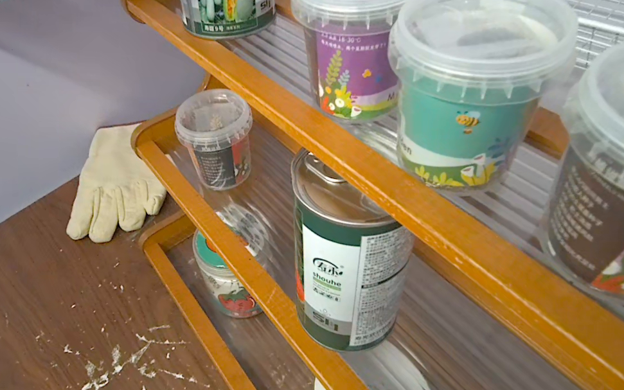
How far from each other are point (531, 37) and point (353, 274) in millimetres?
130

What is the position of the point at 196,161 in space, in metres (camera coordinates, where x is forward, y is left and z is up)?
(0.391, 0.108, 0.028)

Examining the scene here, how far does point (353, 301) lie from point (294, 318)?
0.075 metres

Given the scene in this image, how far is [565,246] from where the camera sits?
172 millimetres

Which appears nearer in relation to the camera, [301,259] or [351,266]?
[351,266]

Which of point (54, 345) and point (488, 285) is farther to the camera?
point (54, 345)

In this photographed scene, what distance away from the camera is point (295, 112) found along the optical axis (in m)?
0.253

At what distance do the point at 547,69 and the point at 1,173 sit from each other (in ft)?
2.444

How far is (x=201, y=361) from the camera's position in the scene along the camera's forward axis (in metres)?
0.457

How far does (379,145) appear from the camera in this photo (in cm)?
23.4

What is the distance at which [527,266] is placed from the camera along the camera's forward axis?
177 millimetres

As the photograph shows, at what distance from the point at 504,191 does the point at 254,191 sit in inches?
9.77

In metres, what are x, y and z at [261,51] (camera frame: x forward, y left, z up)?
(0.311, 0.037, 0.094)

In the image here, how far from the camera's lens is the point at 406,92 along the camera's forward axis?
7.40 inches

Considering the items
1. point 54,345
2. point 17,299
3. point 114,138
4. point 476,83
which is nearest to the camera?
point 476,83

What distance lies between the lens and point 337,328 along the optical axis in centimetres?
27.9

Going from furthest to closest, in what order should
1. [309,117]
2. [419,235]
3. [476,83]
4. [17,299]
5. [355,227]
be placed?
[17,299], [309,117], [355,227], [419,235], [476,83]

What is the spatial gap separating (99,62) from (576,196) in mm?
713

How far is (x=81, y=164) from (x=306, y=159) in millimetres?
631

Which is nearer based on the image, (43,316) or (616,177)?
(616,177)

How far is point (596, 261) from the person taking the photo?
163mm

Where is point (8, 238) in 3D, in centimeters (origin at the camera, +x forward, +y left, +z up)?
(58.6, 44.6, -6.0)

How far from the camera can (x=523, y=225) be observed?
195mm
